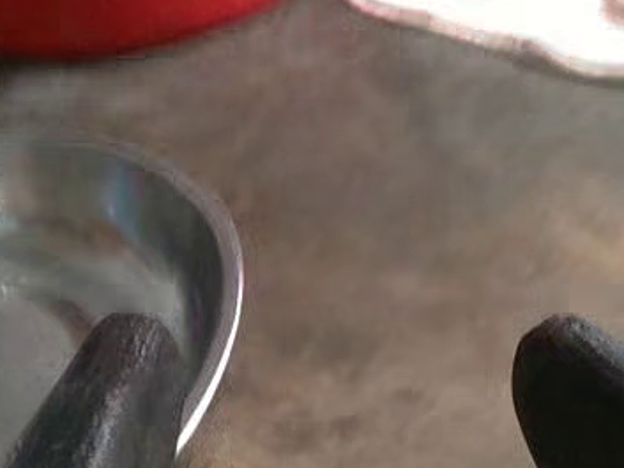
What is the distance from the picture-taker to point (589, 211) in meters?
0.221

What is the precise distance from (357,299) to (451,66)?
15.0 centimetres

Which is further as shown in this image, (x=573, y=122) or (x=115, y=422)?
(x=573, y=122)

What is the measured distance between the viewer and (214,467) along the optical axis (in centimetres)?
15.6

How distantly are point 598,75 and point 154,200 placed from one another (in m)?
0.185

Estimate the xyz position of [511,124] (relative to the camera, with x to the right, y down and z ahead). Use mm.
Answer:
(72, -39, 266)

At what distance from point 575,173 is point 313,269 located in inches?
3.74

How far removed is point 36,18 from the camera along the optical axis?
0.301 metres

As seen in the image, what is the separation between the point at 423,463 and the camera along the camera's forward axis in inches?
6.05

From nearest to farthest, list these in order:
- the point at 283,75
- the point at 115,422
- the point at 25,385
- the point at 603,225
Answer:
the point at 115,422, the point at 25,385, the point at 603,225, the point at 283,75

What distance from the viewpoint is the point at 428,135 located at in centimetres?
26.5

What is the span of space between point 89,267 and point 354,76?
15.2 cm

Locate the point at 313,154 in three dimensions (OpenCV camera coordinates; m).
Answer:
(0.000, -0.028, 0.260)

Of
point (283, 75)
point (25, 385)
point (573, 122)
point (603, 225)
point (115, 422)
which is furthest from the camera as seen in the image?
point (283, 75)

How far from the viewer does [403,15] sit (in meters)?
0.350

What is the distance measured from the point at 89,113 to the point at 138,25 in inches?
1.71

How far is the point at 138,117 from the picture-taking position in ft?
0.964

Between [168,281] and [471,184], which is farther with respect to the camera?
[471,184]

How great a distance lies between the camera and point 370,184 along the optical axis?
0.241m

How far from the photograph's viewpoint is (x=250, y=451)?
0.159 meters

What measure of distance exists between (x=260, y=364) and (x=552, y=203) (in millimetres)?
107

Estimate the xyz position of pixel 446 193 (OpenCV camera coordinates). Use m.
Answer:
(0.043, -0.013, 0.235)

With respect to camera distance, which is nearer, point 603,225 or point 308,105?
point 603,225
